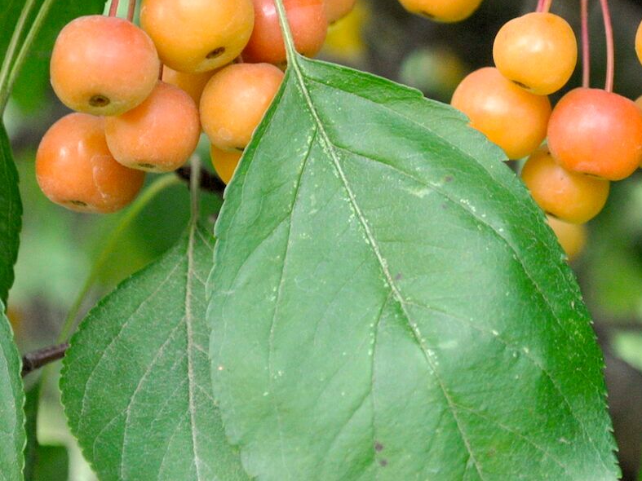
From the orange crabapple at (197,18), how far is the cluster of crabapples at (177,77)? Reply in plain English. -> That's roughly 0.022 meters.
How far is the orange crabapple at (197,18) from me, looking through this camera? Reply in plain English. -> 0.226 meters or so.
